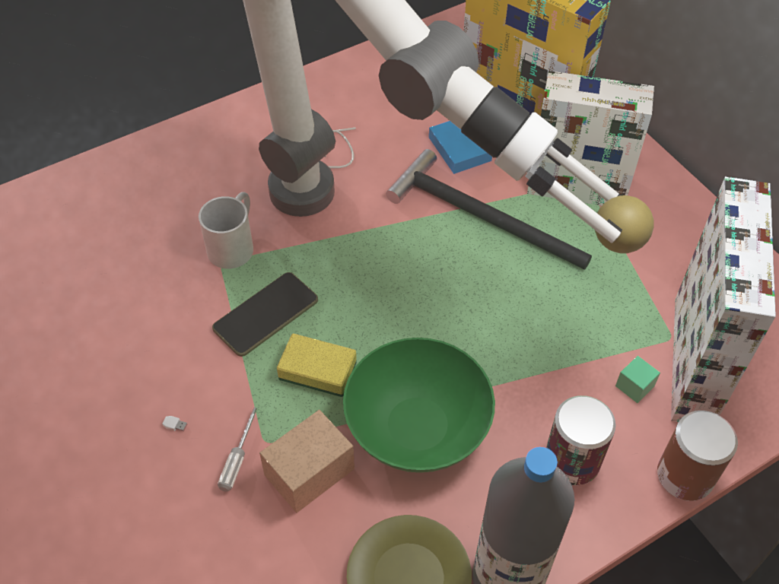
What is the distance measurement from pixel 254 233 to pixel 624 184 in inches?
22.64

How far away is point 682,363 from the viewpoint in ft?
4.268

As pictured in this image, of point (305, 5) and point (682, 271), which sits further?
point (305, 5)

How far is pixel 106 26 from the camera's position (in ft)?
10.110

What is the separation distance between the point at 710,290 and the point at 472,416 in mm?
344

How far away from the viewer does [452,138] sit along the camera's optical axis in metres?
1.600

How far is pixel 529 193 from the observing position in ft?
5.116

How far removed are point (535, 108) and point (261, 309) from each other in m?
0.536

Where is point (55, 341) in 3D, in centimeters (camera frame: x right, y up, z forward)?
(-47.6, -7.0, 139.0)

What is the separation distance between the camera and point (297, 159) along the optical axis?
1428 mm

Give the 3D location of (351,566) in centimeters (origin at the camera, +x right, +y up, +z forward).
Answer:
(-4.7, -33.3, 118.0)

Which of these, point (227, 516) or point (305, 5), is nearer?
point (227, 516)

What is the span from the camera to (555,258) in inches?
58.41

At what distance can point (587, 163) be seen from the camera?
1.480 m

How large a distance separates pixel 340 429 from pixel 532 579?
34.7 cm

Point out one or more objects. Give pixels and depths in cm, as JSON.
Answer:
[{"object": "can", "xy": [697, 455], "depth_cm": 116.5}, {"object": "mug", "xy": [230, 242], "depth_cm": 142.1}]

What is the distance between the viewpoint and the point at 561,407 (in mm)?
1204

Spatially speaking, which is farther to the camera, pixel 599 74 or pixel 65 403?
pixel 599 74
